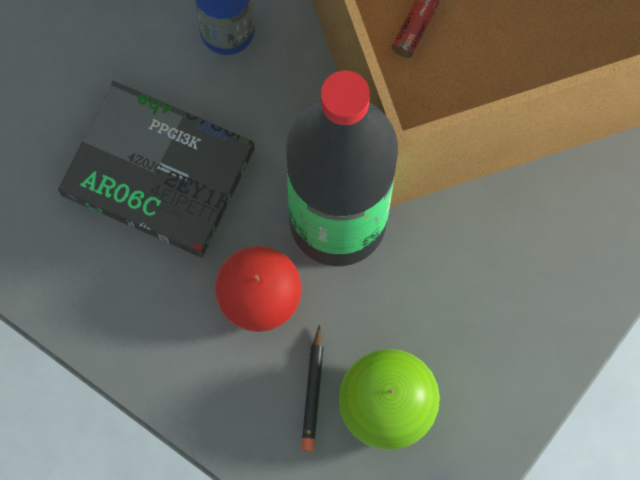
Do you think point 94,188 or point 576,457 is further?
point 576,457

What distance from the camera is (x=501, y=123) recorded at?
1.292 meters

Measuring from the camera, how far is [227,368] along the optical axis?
1.384 m

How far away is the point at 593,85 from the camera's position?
50.27 inches

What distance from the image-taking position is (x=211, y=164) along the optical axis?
140.2 centimetres

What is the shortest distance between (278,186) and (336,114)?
0.306m

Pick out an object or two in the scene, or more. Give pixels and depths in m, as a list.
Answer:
- pen (312, 393): 1.369 m
- bottle (340, 173): 1.199 m

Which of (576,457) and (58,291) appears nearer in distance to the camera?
(58,291)

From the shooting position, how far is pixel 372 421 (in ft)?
4.307

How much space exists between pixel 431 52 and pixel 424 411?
0.989ft

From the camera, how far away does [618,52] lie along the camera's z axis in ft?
4.741

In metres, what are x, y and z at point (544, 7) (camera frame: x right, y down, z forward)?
(0.180, -0.186, 1.454)

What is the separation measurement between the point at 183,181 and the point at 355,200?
21.8 cm

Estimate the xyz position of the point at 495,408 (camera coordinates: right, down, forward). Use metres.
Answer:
(0.133, 0.128, 1.377)

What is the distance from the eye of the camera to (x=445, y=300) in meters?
1.398

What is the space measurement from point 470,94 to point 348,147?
0.282 metres

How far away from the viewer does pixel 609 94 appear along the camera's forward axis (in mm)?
1314

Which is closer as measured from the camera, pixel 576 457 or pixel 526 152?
pixel 526 152
